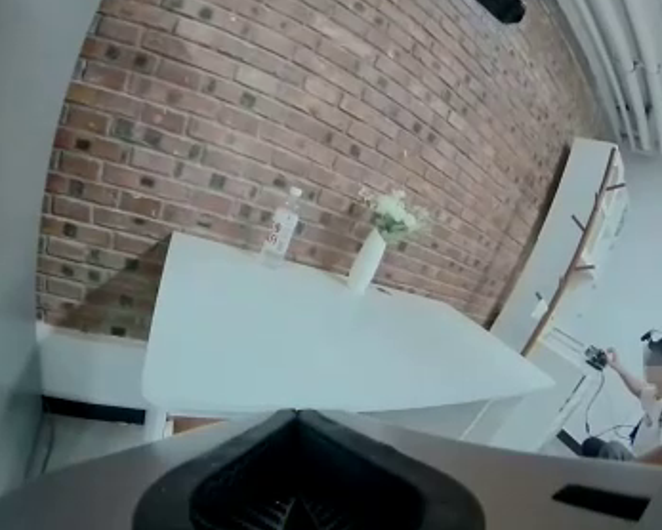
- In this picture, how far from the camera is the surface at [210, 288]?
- 50.2 cm
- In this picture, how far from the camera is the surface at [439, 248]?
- 123.2 cm
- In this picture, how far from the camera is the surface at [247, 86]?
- 66.0 cm
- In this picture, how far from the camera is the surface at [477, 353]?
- 82.0 cm
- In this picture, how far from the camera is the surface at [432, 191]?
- 108.6 cm
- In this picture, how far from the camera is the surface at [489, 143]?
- 114.7 cm
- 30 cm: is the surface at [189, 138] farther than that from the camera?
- yes
